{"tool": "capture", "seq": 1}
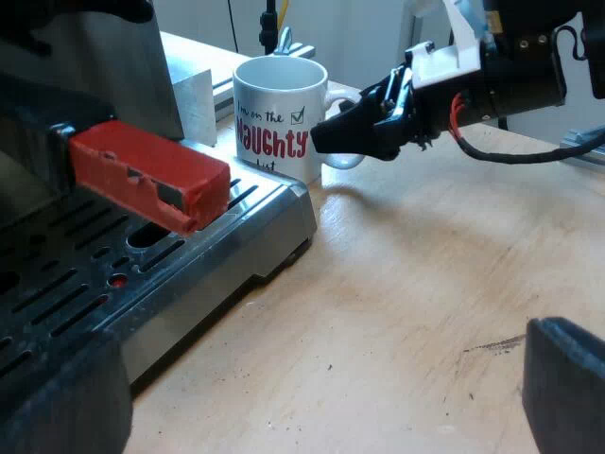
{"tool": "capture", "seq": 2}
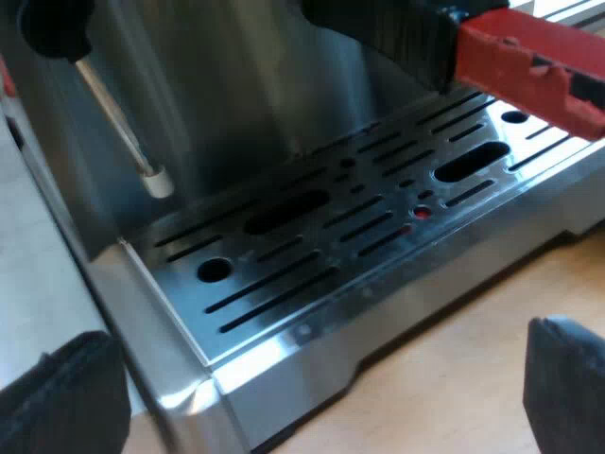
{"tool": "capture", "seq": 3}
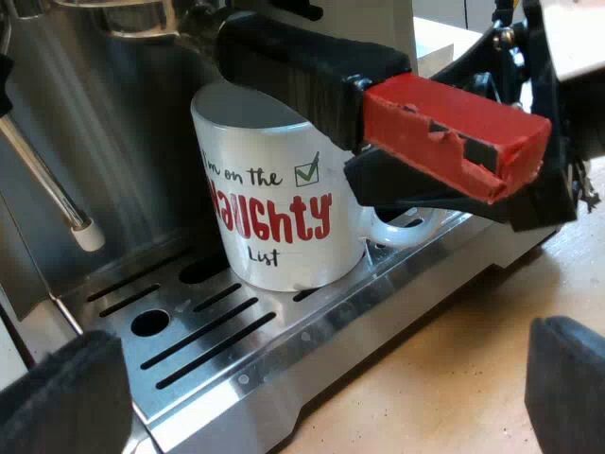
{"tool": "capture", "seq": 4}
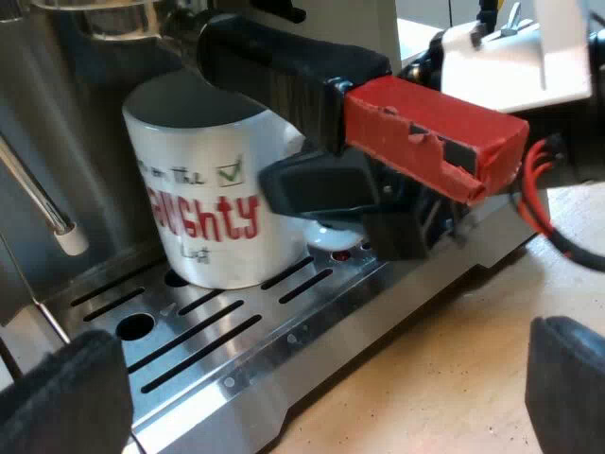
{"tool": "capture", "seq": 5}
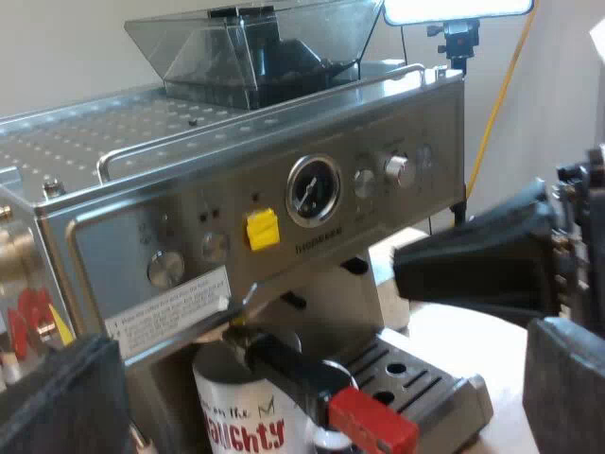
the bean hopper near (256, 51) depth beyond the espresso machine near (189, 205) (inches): 2.5
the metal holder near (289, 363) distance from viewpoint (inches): 13.0
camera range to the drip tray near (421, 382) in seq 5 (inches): 20.3
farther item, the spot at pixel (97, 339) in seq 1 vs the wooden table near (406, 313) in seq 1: wooden table near (406, 313) in seq 1
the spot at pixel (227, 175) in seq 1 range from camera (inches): 6.5
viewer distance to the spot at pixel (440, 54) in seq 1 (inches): 16.5
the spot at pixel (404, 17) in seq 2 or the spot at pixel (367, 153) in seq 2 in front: spot at pixel (404, 17) in seq 2
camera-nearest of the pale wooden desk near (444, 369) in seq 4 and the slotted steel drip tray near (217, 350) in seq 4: slotted steel drip tray
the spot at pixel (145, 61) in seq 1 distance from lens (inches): 16.3
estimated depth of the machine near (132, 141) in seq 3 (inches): 12.2
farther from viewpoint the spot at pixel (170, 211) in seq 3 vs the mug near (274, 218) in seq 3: spot at pixel (170, 211) in seq 3
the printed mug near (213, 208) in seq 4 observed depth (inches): 10.9
